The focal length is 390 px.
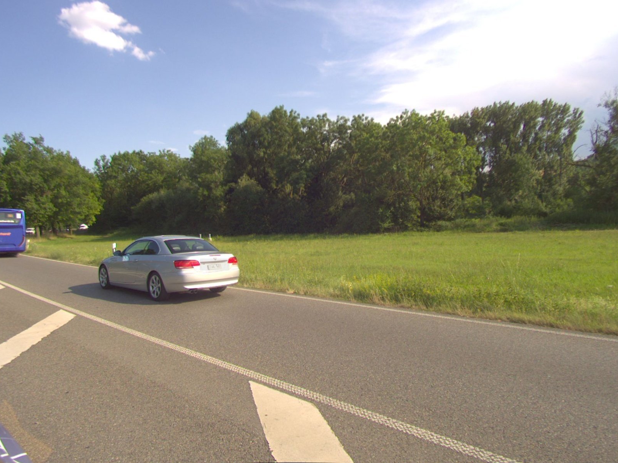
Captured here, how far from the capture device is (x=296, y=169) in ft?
167

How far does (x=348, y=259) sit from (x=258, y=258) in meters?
12.4

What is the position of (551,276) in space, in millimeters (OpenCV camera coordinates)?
(6938, 1240, 11353)

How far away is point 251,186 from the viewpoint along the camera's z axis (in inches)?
2231

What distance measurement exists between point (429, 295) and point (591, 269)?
816 centimetres

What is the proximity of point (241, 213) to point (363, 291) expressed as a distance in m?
49.7

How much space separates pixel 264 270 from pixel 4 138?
6423 centimetres

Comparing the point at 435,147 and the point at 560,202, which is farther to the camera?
the point at 435,147

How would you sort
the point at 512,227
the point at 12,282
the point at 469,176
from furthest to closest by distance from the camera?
the point at 469,176, the point at 512,227, the point at 12,282

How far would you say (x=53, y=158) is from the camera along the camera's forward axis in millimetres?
60255

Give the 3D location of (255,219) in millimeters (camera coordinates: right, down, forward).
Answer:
(-7590, -1640, 54576)

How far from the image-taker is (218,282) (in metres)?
6.74

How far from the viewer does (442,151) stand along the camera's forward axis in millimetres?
40655

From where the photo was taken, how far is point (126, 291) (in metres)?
8.85

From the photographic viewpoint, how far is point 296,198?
2494 inches

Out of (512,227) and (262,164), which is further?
(262,164)

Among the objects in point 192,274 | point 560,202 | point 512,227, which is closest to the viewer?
point 192,274

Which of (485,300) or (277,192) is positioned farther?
(277,192)

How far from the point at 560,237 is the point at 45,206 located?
61347 mm

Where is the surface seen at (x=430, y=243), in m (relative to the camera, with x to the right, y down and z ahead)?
(8.82, 0.83, 28.33)

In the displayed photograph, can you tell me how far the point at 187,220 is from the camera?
6647 centimetres

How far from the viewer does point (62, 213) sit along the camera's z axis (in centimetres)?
6110

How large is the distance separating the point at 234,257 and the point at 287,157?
45.9 metres
